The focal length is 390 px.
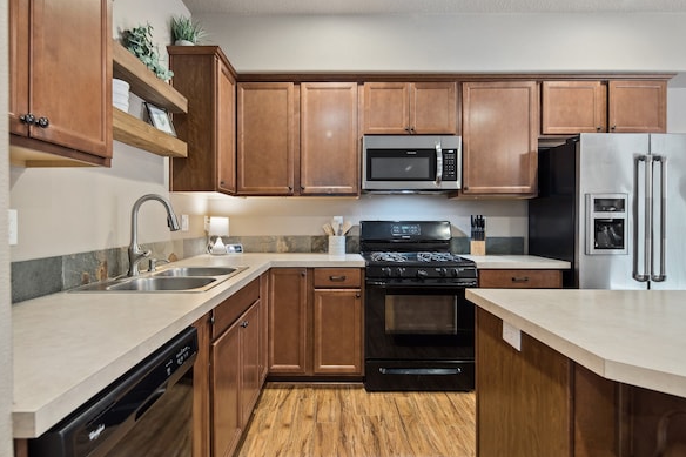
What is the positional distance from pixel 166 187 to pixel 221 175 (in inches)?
14.2

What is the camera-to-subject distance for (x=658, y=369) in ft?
2.43

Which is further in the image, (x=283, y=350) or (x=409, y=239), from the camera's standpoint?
(x=409, y=239)

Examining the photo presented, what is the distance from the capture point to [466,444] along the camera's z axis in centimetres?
212

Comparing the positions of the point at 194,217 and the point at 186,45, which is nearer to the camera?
the point at 186,45

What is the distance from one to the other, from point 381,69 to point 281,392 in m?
2.49

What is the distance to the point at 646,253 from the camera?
105 inches

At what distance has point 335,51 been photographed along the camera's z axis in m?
2.99

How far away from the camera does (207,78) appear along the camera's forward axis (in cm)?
252

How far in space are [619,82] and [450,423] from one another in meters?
2.82

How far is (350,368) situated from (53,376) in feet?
7.45

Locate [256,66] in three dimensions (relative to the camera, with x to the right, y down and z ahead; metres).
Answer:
(-0.67, -1.26, 2.97)

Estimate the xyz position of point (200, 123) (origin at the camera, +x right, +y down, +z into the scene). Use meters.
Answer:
(-0.95, -0.69, 2.53)

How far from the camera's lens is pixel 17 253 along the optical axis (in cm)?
132

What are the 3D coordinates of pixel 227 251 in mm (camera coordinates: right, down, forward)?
(-944, 190, 3137)

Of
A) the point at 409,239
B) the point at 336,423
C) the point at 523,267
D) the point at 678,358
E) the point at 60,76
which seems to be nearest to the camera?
the point at 678,358

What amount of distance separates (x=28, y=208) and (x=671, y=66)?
4213mm

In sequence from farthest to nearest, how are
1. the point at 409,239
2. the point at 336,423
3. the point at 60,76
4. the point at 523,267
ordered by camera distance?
1. the point at 409,239
2. the point at 523,267
3. the point at 336,423
4. the point at 60,76

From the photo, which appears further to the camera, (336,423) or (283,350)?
(283,350)

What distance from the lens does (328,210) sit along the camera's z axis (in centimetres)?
338

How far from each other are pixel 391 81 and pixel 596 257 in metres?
1.93

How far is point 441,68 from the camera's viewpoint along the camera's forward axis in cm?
302

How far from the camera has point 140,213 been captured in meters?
2.15
